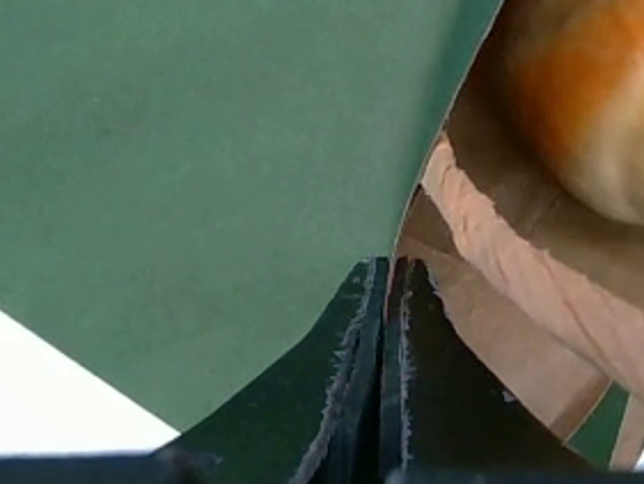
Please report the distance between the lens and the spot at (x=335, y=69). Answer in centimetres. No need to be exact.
The camera is 17 centimeters from the spot at (x=335, y=69).

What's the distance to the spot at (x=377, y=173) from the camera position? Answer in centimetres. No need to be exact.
Roughly 16 centimeters from the viewpoint.

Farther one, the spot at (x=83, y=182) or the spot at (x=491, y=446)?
The farther one is the spot at (x=83, y=182).

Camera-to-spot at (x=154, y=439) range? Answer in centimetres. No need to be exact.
8 centimeters or so.

